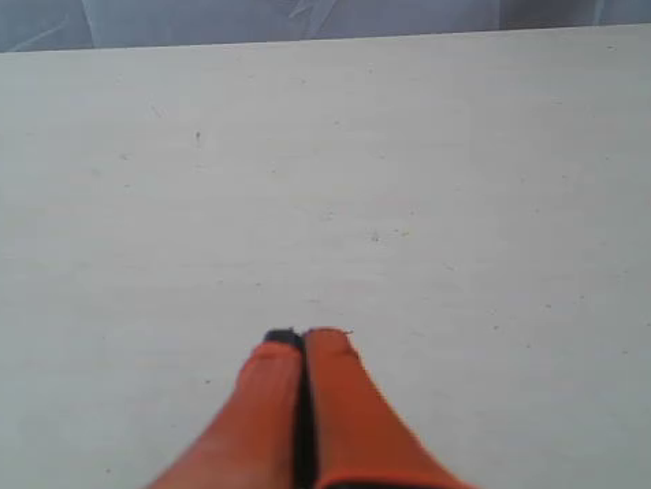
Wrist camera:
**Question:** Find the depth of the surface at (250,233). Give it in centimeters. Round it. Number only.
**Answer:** 43

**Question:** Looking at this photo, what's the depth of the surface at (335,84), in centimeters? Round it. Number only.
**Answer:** 58

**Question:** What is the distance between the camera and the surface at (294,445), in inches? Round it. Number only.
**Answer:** 4

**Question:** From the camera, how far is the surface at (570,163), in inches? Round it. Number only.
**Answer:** 19

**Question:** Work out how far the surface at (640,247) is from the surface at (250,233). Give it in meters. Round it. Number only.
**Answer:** 0.23

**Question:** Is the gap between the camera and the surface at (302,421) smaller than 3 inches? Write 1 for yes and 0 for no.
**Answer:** 0

